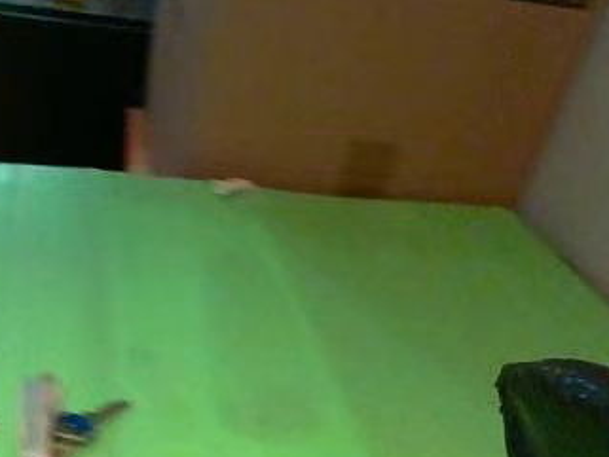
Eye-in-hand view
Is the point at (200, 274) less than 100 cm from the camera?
Yes.
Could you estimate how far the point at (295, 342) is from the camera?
Approx. 45.9 cm.
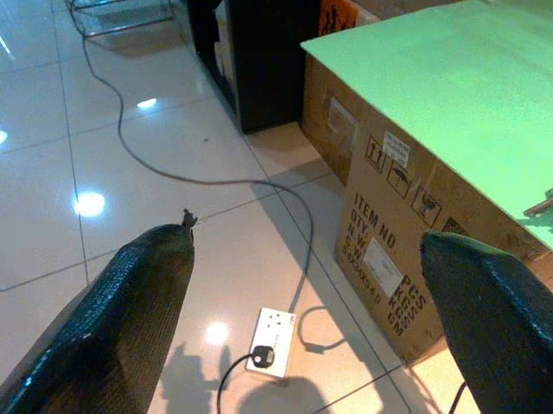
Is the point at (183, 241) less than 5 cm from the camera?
No.
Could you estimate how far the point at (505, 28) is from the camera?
Approx. 49.3 cm.
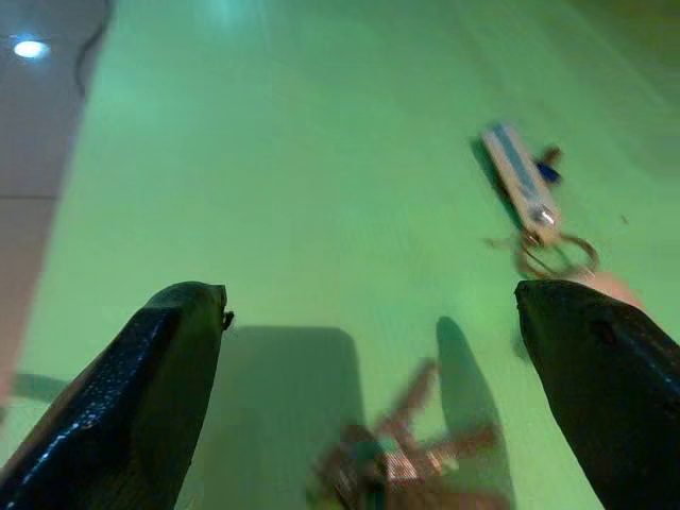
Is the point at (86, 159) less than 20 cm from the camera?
Yes.
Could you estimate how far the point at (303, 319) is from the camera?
Approx. 13.1 cm.
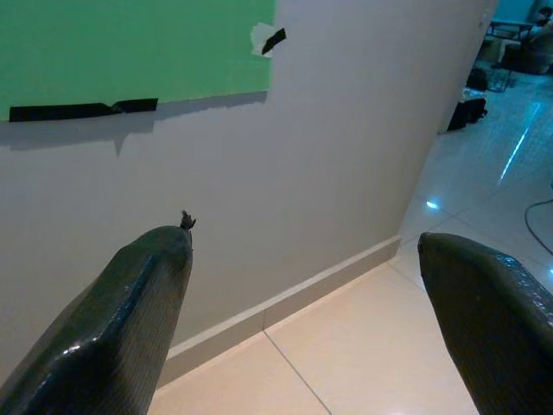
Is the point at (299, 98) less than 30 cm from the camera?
No.
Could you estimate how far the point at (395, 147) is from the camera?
Approx. 86.9 cm.
